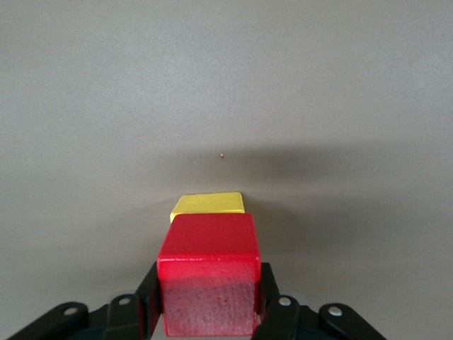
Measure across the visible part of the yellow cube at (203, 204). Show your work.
Physical span ≈ 5.2 cm
Opposite edges: (172, 209), (243, 200)
Span in pixels = √((243 - 172)² + (209 - 200)²) = 72 px
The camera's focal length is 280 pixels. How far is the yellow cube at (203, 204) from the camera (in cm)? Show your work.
Depth = focal length × physical span / span in pixels = 280 × 5.2 / 72 = 20.2 cm
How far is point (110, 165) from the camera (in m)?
0.220
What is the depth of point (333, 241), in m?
0.233
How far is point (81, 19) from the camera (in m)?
0.199
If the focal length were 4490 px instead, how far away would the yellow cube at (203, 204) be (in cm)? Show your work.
Depth = focal length × physical span / span in pixels = 4490 × 5.2 / 72 = 324.3 cm
